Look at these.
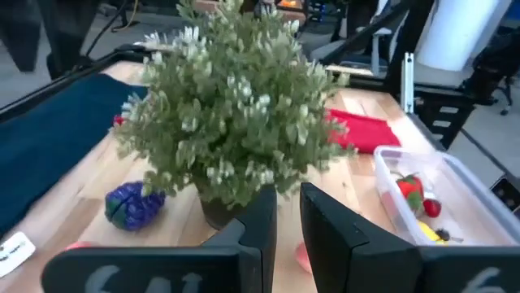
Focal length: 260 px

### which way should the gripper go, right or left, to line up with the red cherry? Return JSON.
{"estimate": "right"}

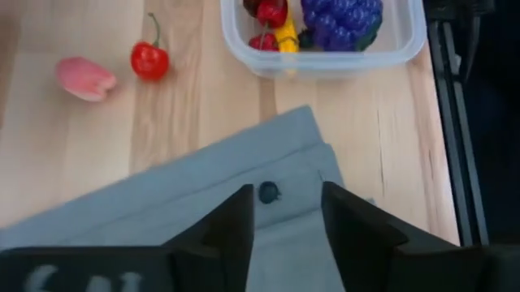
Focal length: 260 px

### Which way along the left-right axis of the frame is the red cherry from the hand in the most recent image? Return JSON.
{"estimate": "left"}

